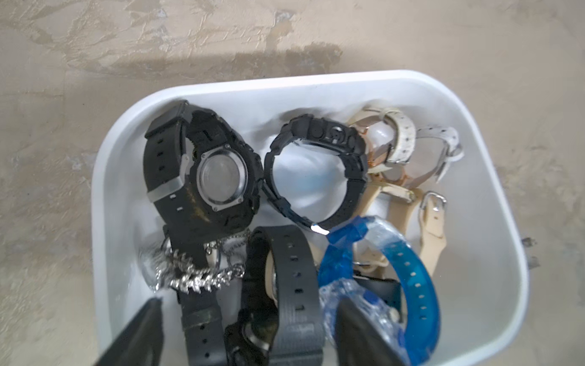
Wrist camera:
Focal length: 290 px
the black watch at (298, 324) depth from viewpoint (centimetres):
14.1
the surface at (162, 18) depth from viewpoint (centimetres):
21.1
the storage box at (478, 173) depth from viewpoint (centimetres):
22.2
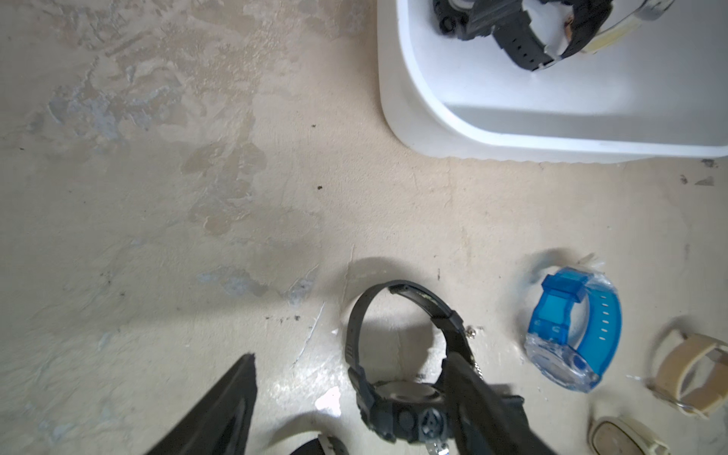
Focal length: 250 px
the surface at (295, 383) depth from viewpoint (centimetres):
15.8
the black watch at (397, 410) depth from viewpoint (centimetres):
12.8
the surface at (217, 227) depth from viewpoint (centimetres):
15.4
